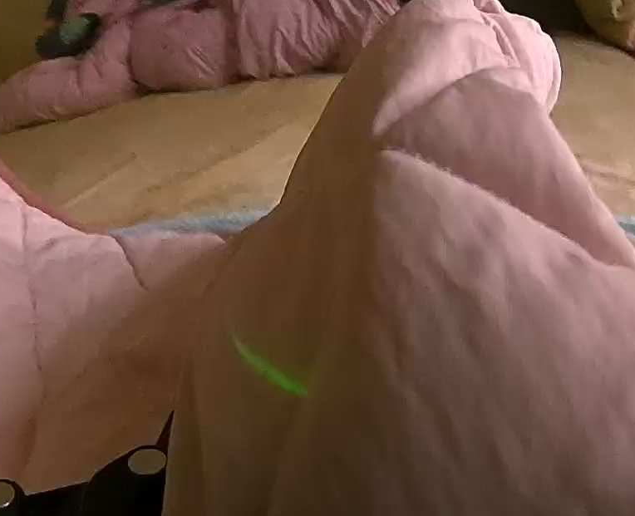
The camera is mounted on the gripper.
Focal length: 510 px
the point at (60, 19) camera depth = 1.405m.
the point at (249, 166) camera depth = 0.669m.
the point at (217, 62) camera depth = 1.234m.
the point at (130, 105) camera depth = 1.282m.
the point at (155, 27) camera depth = 1.261m.
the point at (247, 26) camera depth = 1.153m.
